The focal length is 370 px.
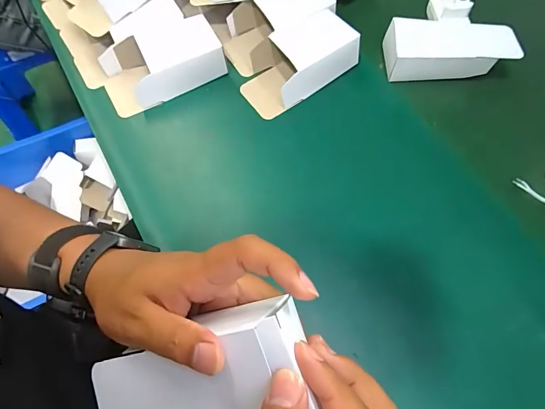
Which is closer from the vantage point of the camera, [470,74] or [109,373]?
[109,373]

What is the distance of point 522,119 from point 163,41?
454 mm

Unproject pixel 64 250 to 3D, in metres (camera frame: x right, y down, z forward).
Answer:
(-0.151, 0.034, 0.266)

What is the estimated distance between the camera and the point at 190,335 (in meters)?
0.190

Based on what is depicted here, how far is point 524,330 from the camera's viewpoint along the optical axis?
0.339m

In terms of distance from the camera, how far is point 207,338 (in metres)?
0.187

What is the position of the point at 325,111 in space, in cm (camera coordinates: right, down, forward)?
(6.4, -11.1, 43.7)

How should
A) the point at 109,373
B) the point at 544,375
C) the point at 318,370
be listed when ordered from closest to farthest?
the point at 318,370 → the point at 109,373 → the point at 544,375

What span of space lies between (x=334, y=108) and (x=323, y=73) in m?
0.044

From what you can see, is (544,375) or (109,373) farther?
(544,375)

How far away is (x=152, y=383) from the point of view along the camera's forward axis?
0.222 metres

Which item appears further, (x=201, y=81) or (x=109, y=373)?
(x=201, y=81)

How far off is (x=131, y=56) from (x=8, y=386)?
1.202 ft

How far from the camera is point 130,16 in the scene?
0.444 m

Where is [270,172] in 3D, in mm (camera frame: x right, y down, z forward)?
(-3, -38, 432)

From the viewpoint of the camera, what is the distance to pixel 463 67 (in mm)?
438

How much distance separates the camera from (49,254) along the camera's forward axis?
0.878 ft

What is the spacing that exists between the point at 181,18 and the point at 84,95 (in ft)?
0.510

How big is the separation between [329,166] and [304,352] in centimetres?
27.5

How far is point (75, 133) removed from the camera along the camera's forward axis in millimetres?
918

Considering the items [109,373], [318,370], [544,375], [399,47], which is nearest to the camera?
[318,370]

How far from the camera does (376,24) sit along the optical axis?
0.517m

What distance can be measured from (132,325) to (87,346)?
89 millimetres
